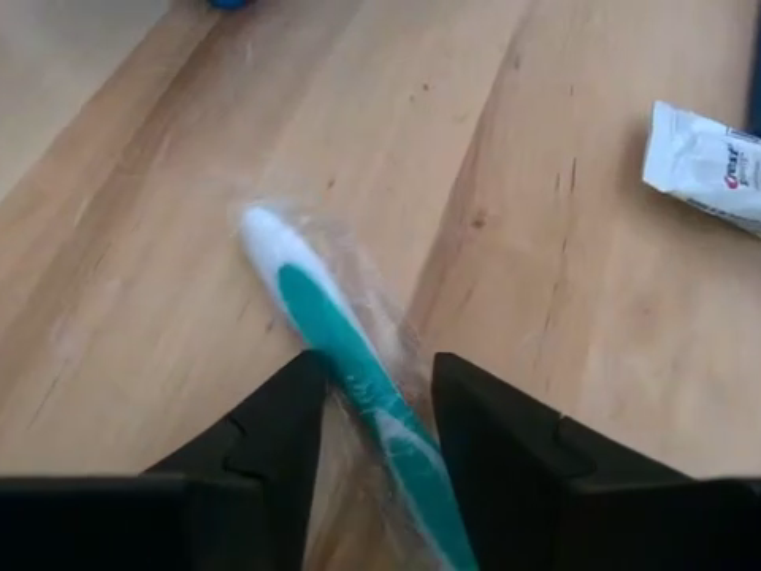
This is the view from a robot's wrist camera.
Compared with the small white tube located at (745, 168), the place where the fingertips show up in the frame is lower.
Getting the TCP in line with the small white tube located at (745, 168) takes 0.10 m right and 0.04 m up.
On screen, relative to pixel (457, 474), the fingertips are higher.
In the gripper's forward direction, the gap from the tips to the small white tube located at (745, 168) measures 0.04 m.
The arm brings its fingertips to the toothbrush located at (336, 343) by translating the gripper 0.01 m left, 0.01 m up and 0.00 m back.
